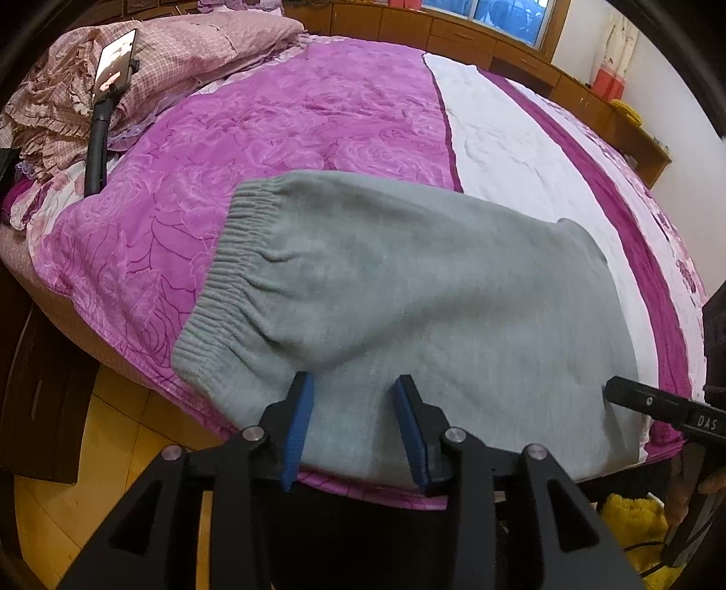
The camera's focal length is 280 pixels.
Prompt: Let me know the depth of the surface at (568, 288).
Response: 15.2cm

Prompt: Please compare the surface at (501, 251) and the surface at (451, 334) and say which is nearer to the camera.
Response: The surface at (451, 334)

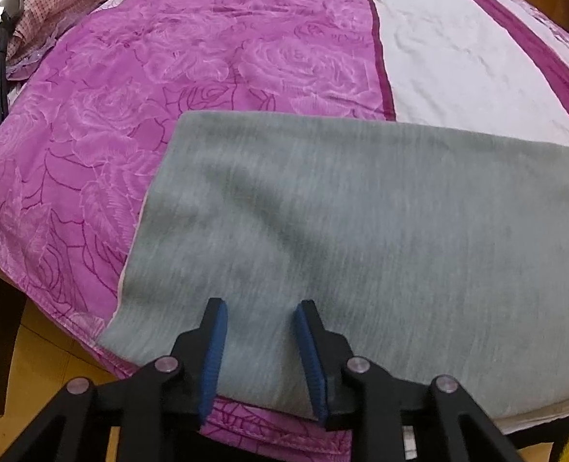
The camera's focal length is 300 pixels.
Prompt: Let me know the depth of the bed near (223, 47).
Response: 22.1cm

Prompt: Please compare the surface at (24, 128) and the surface at (414, 220) and say which is nearer to the camera.
Response: The surface at (414, 220)

